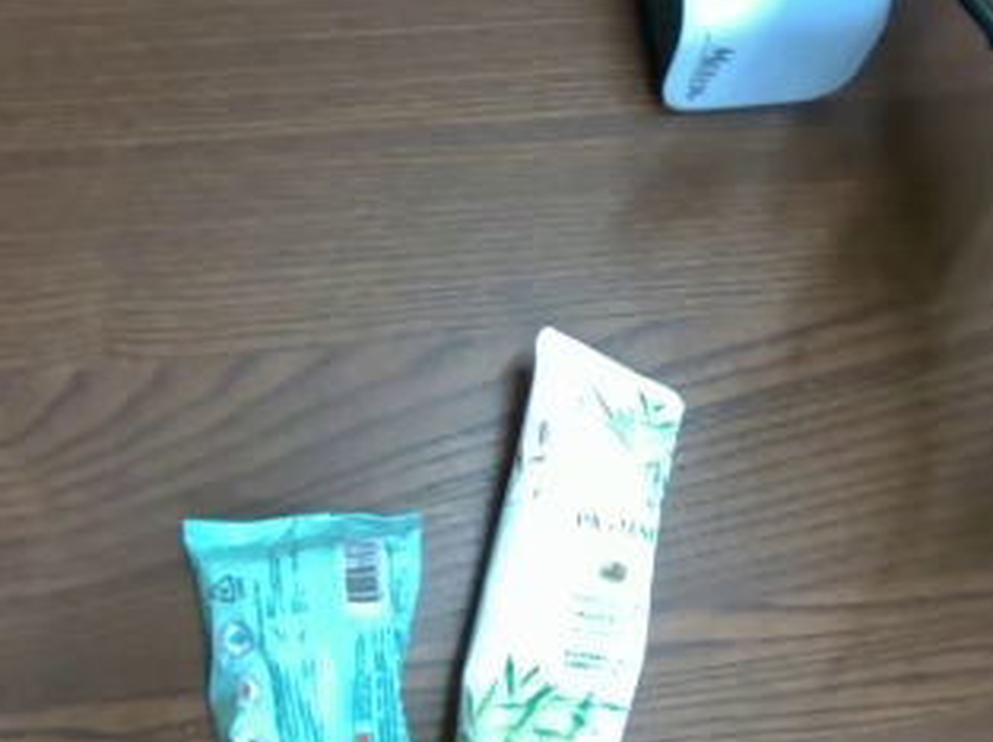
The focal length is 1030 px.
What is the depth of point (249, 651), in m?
0.357
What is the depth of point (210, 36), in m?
0.417
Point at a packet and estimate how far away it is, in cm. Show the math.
Location: (312, 575)
Endpoints: (214, 712), (401, 701)
Apparent size = √((401 − 214)² + (712 − 701)²) = 187 px
Physical size ≈ 6.4 cm
Depth = focal length × physical size / apparent size = 1030 × 6.4 / 187 = 35.3 cm
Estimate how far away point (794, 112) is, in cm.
45.8
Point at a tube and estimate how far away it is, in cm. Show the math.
Location: (556, 645)
Endpoints: (473, 627), (637, 663)
Apparent size = √((637 − 473)² + (663 − 627)²) = 168 px
Physical size ≈ 5.9 cm
Depth = focal length × physical size / apparent size = 1030 × 5.9 / 168 = 36.2 cm
